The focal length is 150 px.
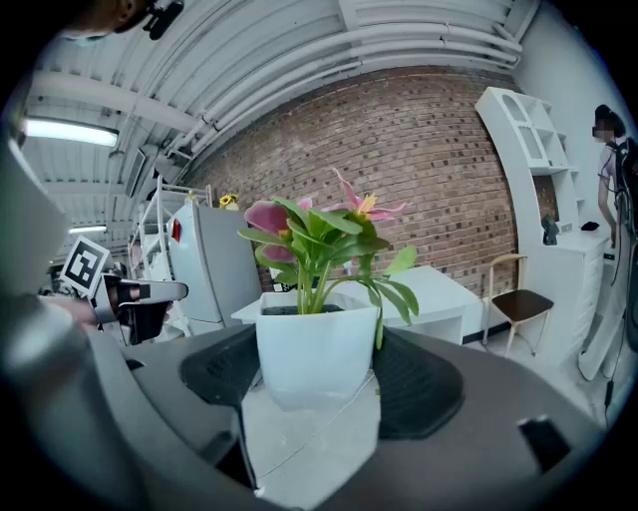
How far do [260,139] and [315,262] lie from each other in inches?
70.42

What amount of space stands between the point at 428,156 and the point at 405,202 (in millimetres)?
412

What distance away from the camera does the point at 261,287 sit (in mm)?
1365

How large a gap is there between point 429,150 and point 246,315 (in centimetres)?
166.9

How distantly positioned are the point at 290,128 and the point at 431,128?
121.7 centimetres

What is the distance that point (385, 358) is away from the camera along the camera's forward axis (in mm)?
68

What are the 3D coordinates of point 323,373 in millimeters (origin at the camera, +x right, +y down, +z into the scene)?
(2, 67, 70)

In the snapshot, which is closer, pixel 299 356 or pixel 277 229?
pixel 299 356

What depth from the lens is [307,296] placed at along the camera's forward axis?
0.312 feet

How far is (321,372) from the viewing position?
70 millimetres

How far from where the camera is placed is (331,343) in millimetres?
71

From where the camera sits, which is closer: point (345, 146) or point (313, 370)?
point (313, 370)

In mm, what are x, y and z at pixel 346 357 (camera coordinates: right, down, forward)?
(14, 57, 71)

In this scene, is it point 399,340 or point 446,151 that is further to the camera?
point 446,151

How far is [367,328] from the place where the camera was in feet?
0.240

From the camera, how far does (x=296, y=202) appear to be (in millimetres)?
1232

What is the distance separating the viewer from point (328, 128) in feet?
3.512

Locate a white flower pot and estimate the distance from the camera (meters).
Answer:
(317,354), 0.070 meters
